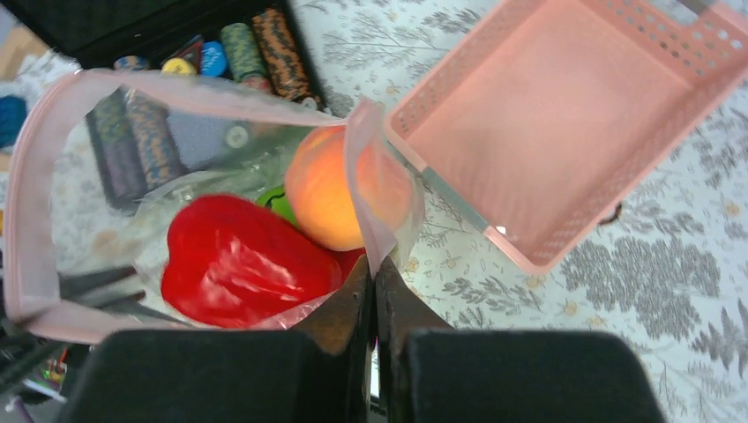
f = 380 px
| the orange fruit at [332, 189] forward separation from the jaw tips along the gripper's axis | 59 mm |
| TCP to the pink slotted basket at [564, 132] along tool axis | 263 mm |
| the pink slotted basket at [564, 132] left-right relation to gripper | right |
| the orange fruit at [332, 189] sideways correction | left by 23 mm |
